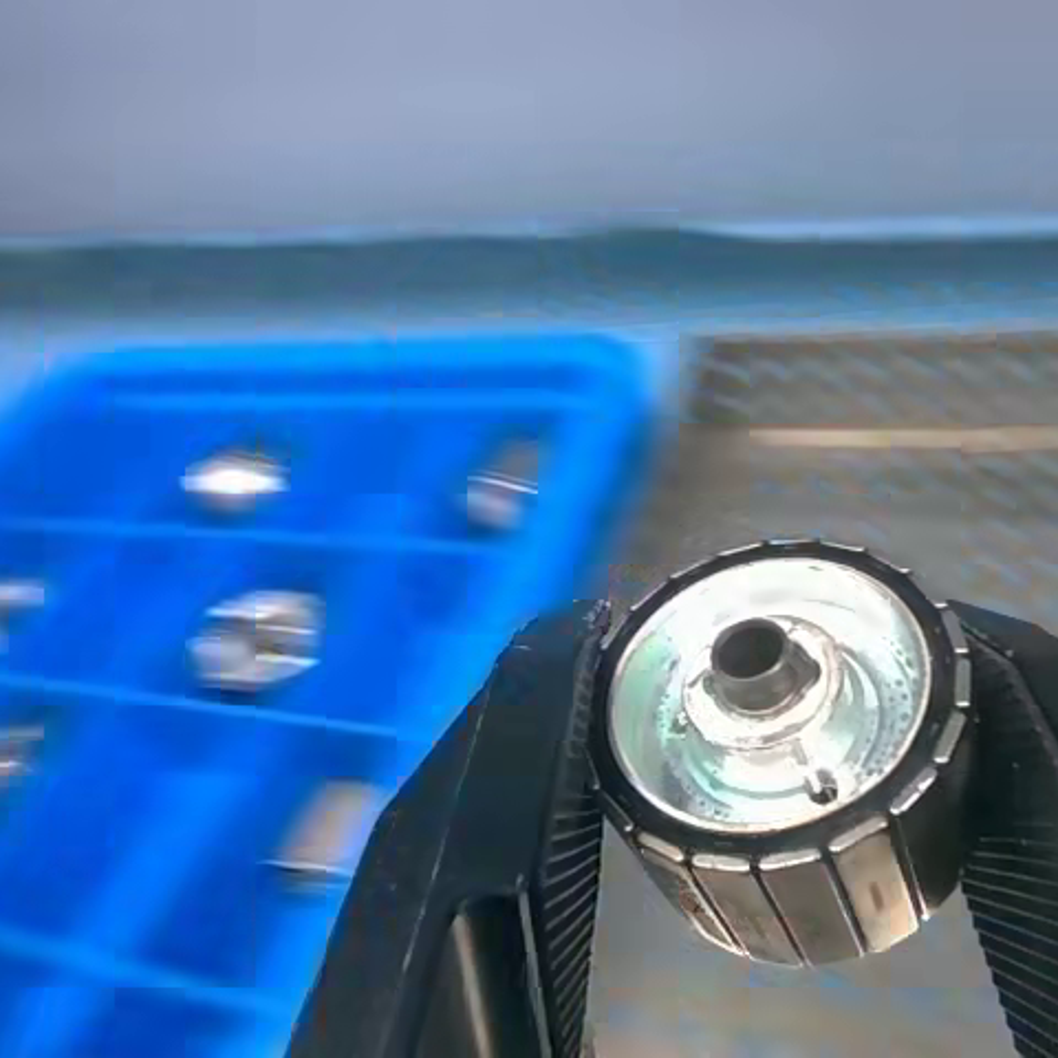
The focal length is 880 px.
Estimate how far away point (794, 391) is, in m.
0.320
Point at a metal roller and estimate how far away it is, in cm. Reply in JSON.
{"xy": [783, 748], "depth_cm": 7.6}
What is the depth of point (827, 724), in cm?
7.6
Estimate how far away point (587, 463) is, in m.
0.261
